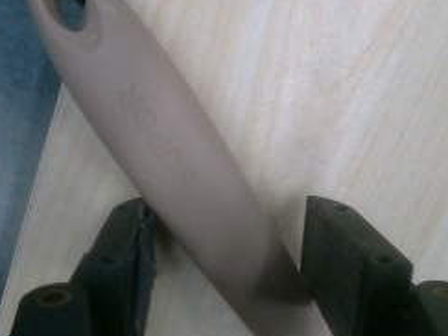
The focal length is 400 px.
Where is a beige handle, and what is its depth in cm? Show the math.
Pixel: (131, 95)
Edge pixels: (164, 224), (240, 173)
Span in the image = sqrt((240 - 164)^2 + (224 - 173)^2) = 92 px
Physical span ≈ 2.1 cm
Depth = focal length * physical span / span in the image = 400 * 2.1 / 92 = 9.1 cm
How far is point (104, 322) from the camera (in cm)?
6.6
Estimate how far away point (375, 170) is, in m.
0.11
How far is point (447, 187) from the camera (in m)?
0.11
